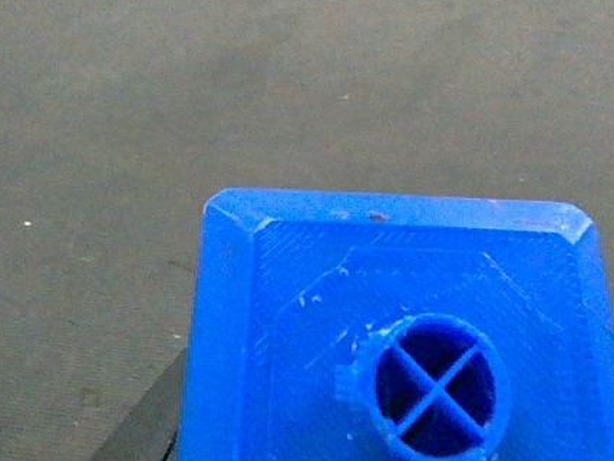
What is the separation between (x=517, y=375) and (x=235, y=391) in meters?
0.030

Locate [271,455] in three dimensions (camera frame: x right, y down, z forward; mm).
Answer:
(-4, 23, 61)

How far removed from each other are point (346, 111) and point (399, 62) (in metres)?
0.115

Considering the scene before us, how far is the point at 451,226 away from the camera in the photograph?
0.222 feet

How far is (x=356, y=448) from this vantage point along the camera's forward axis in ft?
0.203

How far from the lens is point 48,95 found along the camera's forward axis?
58.3 centimetres

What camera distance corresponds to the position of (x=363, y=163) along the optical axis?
478 mm

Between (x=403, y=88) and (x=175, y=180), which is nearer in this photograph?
(x=175, y=180)

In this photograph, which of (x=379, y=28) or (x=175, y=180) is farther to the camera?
(x=379, y=28)

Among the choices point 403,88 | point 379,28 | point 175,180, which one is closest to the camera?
point 175,180

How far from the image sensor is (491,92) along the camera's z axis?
0.560m

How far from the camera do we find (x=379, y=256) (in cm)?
6.6

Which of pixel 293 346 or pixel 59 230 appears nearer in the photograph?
pixel 293 346

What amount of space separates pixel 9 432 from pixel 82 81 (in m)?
0.396

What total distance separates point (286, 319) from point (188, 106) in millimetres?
520

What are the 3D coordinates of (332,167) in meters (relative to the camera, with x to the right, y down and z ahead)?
(0.020, -0.052, 0.475)

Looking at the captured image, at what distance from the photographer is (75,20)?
2.368ft

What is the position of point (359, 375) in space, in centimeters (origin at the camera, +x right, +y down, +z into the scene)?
(0.5, 1.5, 6.1)

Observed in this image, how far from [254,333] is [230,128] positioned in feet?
1.563

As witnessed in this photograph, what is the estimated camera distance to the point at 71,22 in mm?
718

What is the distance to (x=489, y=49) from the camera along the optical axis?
2.061ft

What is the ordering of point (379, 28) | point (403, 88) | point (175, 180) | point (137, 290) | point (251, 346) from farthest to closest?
1. point (379, 28)
2. point (403, 88)
3. point (175, 180)
4. point (137, 290)
5. point (251, 346)
